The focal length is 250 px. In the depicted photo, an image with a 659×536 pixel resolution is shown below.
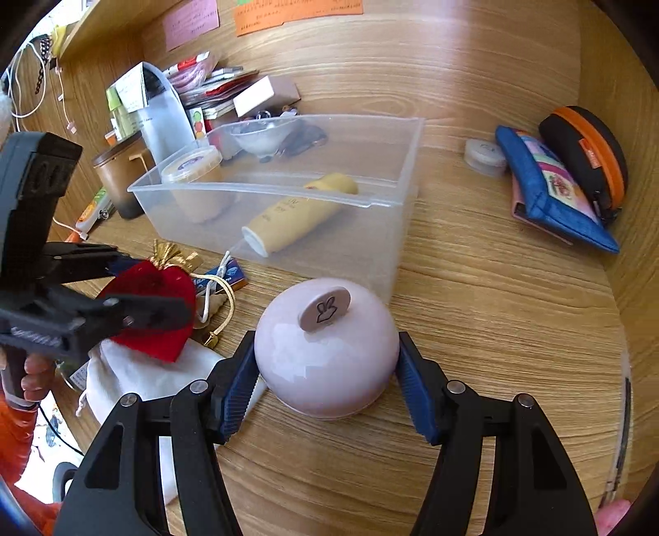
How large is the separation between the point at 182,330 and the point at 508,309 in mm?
220

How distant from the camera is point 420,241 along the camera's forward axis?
0.200 metres

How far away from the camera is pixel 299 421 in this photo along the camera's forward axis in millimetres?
120

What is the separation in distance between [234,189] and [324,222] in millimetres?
58

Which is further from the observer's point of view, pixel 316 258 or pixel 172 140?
pixel 172 140

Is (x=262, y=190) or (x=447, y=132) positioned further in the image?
(x=447, y=132)

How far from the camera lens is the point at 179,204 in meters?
0.176

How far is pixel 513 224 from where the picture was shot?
204mm

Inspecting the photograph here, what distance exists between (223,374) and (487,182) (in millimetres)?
336

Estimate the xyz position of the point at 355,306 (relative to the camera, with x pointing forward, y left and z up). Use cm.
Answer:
(9.8, -1.1, -1.2)

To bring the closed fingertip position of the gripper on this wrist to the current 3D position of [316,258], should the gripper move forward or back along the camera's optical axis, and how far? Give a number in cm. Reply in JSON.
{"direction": "forward", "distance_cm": 3.5}

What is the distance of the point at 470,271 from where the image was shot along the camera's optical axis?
174 mm

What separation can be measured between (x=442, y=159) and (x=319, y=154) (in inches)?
6.92

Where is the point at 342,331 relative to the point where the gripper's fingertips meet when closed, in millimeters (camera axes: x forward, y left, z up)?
(-41, -5, 16)

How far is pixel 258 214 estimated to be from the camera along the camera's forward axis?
0.495ft

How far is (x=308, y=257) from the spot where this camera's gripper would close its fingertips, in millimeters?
62

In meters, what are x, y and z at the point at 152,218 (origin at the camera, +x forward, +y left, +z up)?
(0.219, 0.182, 0.058)

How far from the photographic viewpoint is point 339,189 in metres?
0.212

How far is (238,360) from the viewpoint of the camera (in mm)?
89

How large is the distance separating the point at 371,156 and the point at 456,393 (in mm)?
244

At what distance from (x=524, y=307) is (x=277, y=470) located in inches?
7.57

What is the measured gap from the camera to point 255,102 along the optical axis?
0.290 metres

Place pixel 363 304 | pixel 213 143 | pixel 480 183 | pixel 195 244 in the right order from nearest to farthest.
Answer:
pixel 363 304 < pixel 195 244 < pixel 480 183 < pixel 213 143

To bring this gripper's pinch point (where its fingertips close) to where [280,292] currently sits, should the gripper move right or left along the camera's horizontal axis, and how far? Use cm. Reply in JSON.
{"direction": "left", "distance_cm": 3.4}

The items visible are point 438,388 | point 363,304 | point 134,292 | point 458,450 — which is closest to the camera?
point 458,450

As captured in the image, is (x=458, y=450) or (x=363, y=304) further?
(x=363, y=304)

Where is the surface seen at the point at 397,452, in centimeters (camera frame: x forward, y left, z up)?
(10.2, -3.6, -9.1)
